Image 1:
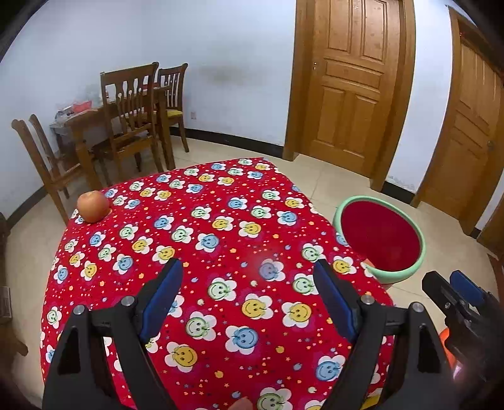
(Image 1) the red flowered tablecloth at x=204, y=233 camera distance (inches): 12.2
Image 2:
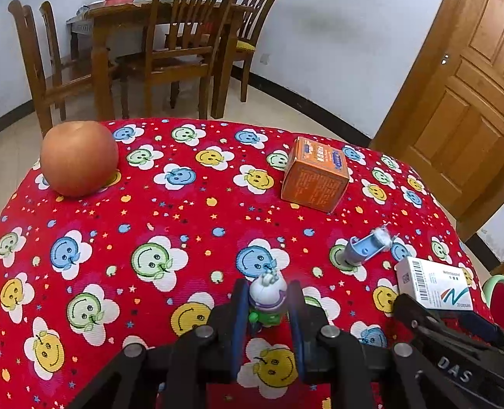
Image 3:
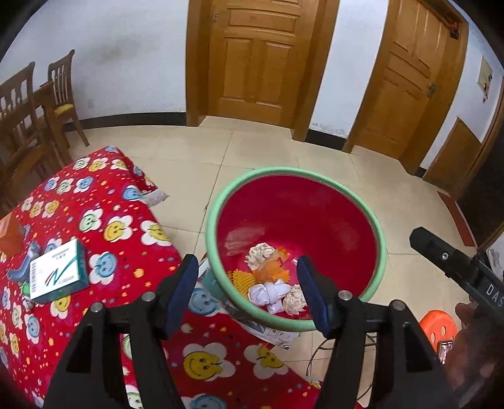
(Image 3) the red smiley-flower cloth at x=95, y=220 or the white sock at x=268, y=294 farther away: white sock
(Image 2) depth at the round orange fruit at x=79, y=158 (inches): 5.9
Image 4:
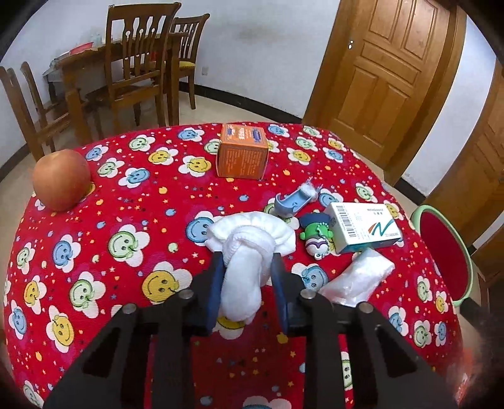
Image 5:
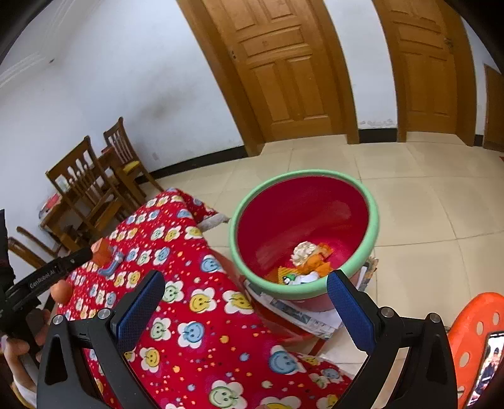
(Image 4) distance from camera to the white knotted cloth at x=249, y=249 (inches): 4.4
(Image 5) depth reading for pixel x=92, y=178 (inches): 39.1
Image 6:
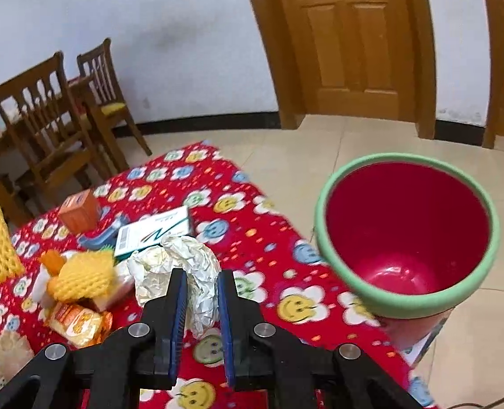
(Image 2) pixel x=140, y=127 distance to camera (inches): 10.0
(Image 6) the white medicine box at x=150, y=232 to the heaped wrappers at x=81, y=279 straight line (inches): 3.8
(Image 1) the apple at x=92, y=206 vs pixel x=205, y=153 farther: pixel x=205, y=153
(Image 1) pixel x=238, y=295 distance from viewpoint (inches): 9.0
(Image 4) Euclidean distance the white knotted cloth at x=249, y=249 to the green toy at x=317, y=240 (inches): 2.8
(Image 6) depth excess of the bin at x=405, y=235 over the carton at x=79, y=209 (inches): 4.6
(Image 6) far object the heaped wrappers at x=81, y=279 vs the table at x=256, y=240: table
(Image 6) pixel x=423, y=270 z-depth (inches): 17.4
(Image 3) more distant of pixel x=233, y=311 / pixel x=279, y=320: pixel x=233, y=311
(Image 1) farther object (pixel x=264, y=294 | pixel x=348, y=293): pixel x=264, y=294
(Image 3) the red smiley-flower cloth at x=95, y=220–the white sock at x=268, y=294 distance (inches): 12.4
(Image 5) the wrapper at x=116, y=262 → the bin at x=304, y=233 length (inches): 17.5
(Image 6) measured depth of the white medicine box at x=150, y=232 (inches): 11.1
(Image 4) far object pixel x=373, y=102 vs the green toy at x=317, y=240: pixel x=373, y=102
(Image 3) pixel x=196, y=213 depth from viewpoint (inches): 35.6
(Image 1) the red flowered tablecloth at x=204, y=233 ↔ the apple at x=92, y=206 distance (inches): 9.8
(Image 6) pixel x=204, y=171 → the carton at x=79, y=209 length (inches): 7.6
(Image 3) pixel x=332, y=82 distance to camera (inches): 42.1
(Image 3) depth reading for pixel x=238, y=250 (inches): 16.6
